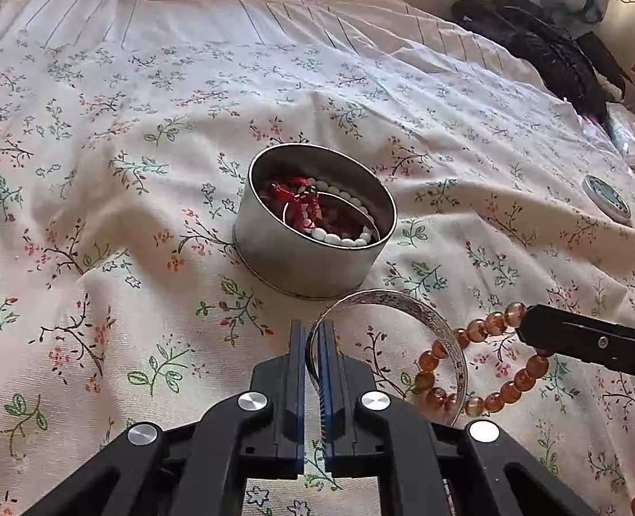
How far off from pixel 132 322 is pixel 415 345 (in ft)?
0.519

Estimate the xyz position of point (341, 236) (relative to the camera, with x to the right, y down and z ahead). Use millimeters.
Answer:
(16, -14, 232)

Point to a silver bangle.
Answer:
[446,328]

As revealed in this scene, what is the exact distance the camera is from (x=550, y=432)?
16.0 centimetres

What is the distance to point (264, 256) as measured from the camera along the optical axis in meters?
0.203

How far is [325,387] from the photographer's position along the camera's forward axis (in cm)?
8.9

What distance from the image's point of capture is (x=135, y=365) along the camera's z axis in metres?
0.136

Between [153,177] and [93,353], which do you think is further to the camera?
[153,177]

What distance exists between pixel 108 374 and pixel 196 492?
0.349 feet

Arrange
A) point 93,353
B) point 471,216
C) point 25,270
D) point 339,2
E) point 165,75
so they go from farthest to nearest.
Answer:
1. point 339,2
2. point 165,75
3. point 471,216
4. point 25,270
5. point 93,353

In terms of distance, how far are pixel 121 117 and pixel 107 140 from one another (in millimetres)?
51

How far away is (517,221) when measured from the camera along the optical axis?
0.991ft

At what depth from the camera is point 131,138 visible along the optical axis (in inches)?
9.30

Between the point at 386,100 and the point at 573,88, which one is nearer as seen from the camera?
the point at 386,100

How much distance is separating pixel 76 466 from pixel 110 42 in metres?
0.568

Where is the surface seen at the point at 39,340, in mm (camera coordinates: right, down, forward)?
(-137, 43, 132)

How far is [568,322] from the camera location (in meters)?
0.125

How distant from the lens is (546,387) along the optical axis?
0.185m

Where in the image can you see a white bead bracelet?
[348, 236]
